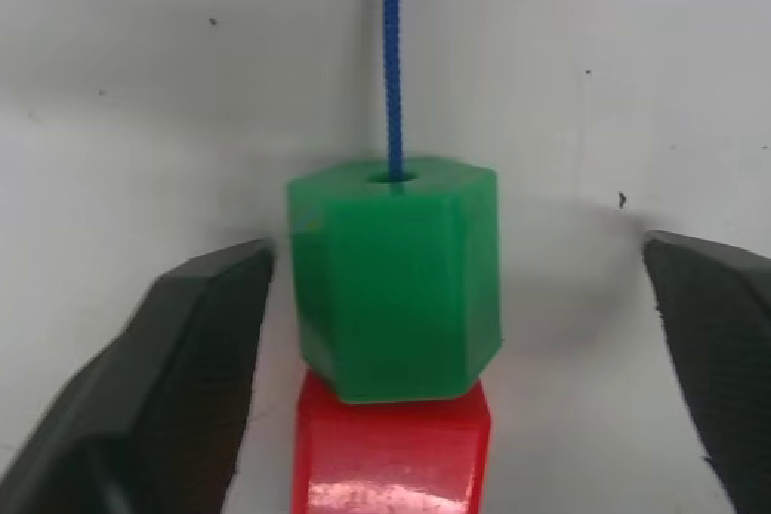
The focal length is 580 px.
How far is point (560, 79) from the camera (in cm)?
10.5
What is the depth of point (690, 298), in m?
0.09
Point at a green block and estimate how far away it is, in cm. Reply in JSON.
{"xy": [394, 274], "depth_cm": 7.9}
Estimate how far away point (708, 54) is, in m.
0.10
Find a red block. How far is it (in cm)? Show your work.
Position in the image: (389, 477)
Edges: (294, 464), (484, 474)
Size in the image = √((484 - 294)² + (474 - 464)²) = 190 px
Actual size ≈ 3.0 cm
Distance = focal length × actual size / size in the image = 580 × 3.0 / 190 = 9.2 cm
